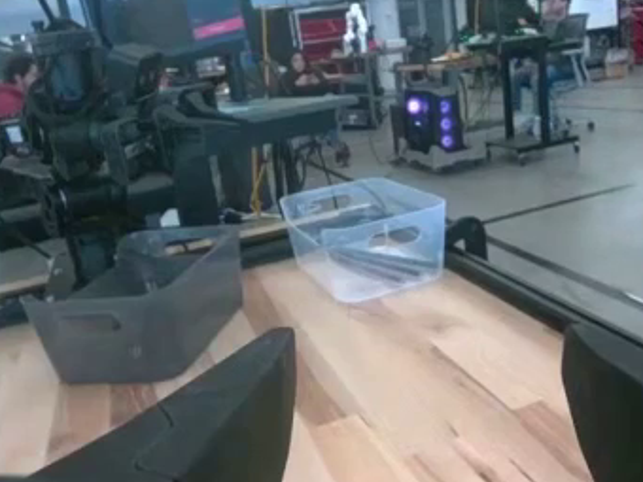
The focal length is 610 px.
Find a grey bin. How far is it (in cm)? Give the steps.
Pixel: (131, 329)
Opposite edges: (50, 356), (239, 261)
Span in the image = √((239 - 50)² + (356 - 261)²) = 212 px
Physical span ≈ 19.4 cm
Distance = focal length × physical span / span in the image = 610 × 19.4 / 212 = 55.8 cm
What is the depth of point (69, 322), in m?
0.516
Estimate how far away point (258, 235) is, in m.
0.821
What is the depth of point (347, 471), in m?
0.383
